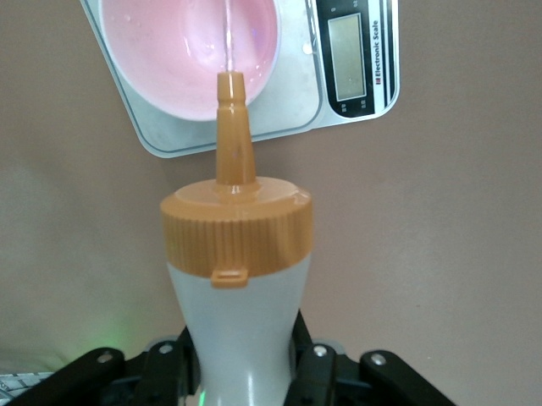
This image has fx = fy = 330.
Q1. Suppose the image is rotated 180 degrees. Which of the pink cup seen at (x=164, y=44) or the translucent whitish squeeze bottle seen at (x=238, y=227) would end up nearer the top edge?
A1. the translucent whitish squeeze bottle

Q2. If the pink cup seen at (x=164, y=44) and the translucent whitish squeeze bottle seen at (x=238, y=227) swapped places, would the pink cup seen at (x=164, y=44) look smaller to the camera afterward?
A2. no

